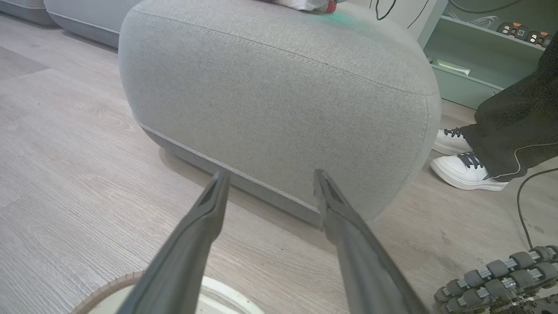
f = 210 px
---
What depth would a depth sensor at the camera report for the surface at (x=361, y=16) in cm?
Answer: 42.9 centimeters
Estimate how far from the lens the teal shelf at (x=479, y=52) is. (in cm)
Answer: 123.8 centimeters
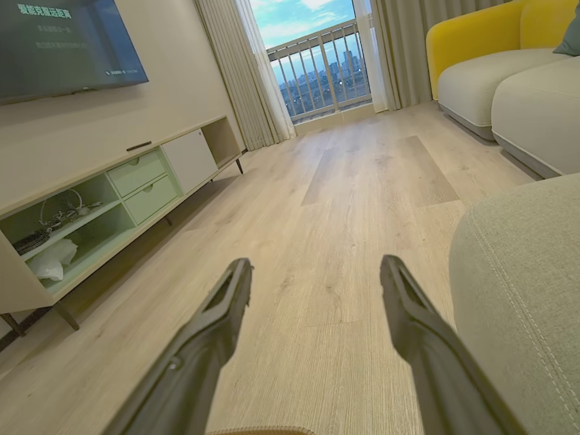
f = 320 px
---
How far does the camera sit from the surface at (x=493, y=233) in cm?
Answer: 38.7 centimeters
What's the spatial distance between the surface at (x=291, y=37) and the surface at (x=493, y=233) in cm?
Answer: 383.3 centimeters
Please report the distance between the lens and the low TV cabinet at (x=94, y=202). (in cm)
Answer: 154.3 centimeters
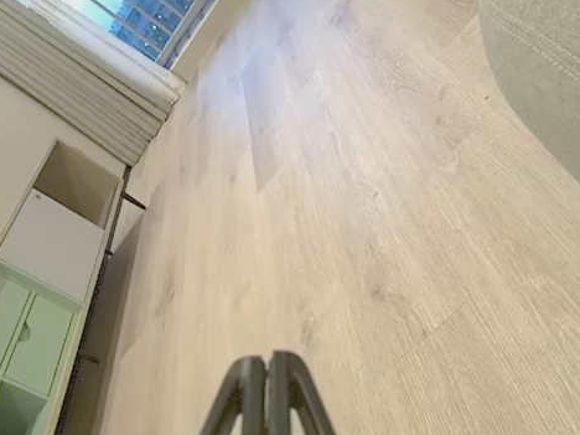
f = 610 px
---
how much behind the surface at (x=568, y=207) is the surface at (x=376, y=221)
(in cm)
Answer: 34.5 centimeters
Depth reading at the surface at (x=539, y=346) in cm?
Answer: 66.9 centimeters
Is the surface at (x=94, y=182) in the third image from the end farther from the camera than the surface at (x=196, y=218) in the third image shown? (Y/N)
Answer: N
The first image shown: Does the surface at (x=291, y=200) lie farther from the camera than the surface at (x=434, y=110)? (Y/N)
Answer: Y
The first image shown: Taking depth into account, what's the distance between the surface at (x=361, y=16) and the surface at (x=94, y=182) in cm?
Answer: 67.0 centimeters
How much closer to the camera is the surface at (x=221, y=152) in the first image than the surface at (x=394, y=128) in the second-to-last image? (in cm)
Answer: 219.7 centimeters
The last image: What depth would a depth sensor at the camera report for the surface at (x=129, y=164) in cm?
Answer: 382.9 centimeters
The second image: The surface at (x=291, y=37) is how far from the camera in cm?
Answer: 361.7 centimeters
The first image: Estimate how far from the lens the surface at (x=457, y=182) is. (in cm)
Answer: 65.4 centimeters
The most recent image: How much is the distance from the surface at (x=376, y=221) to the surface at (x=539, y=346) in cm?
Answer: 46.1 centimeters
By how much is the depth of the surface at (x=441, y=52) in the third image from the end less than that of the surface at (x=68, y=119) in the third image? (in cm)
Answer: 240.0 centimeters
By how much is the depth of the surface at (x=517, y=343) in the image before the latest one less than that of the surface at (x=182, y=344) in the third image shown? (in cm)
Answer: 127.1 centimeters
